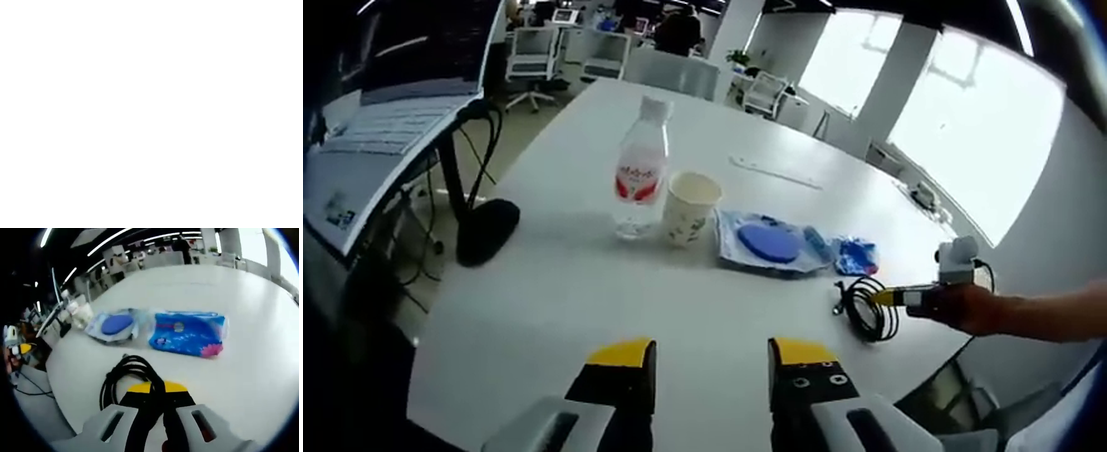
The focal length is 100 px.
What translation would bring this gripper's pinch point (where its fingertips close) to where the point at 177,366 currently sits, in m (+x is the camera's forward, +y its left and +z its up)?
(0.018, -0.023, 0.011)

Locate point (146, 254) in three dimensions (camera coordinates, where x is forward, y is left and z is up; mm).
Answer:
(2607, 280, 2932)

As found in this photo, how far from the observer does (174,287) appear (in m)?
0.34

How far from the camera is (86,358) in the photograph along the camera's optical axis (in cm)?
20.7

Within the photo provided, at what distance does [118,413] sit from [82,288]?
4.93m

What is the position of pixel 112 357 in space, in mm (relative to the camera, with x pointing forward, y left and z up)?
(189, 85, -42)

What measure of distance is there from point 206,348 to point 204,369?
0.109 ft

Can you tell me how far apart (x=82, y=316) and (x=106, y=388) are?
254 mm

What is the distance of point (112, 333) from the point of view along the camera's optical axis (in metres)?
0.22

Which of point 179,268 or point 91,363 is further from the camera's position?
point 179,268

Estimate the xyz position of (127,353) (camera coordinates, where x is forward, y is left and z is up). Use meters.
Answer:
(0.187, 0.052, -0.031)

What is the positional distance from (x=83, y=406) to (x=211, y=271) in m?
0.83

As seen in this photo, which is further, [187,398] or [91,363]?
[91,363]

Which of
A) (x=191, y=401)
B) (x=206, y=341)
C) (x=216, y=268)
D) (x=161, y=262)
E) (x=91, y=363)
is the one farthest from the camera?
(x=161, y=262)

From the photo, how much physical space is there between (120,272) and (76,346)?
301.5 centimetres

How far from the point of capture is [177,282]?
37.6cm

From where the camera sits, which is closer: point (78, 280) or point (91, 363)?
point (91, 363)

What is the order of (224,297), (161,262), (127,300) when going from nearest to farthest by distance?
1. (224,297)
2. (127,300)
3. (161,262)

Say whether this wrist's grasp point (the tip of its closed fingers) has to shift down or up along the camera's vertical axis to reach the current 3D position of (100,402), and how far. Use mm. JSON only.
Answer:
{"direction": "down", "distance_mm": 53}

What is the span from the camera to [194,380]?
0.12 metres

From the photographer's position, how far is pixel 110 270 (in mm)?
2435

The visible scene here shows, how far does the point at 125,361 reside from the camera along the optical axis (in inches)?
6.35

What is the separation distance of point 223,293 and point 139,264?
293.9 centimetres

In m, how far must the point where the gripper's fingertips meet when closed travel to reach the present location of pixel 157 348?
0.06

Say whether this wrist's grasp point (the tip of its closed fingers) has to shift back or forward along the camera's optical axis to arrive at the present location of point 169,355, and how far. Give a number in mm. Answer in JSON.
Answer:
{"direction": "forward", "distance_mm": 33}

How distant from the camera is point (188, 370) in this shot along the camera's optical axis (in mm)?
136

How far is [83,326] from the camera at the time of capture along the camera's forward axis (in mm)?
287
